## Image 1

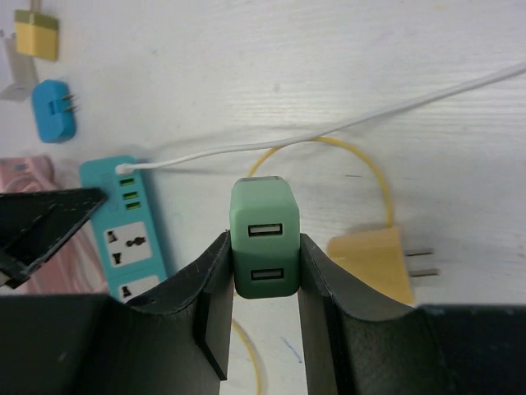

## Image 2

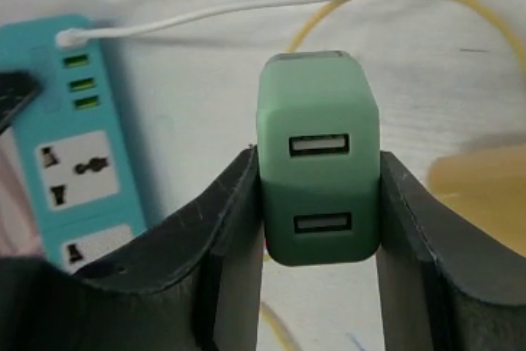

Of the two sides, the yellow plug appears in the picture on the right.
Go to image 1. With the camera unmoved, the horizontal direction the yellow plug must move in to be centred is left.
